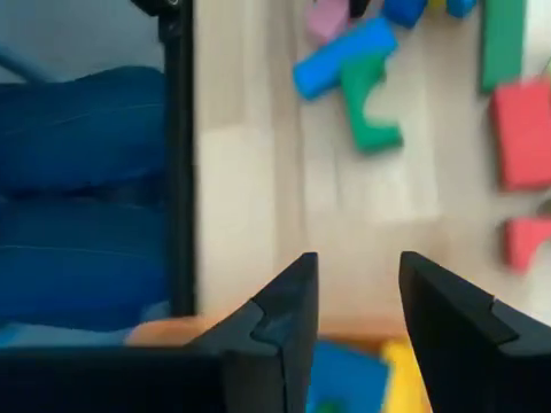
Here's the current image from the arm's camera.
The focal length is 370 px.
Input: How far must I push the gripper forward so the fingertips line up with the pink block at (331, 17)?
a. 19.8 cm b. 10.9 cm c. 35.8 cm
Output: a.
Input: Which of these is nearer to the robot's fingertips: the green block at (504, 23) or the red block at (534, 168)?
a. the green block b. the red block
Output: b.
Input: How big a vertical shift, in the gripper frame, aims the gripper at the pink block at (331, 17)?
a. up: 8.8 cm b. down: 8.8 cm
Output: a.
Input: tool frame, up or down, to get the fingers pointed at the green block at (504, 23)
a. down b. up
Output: b.
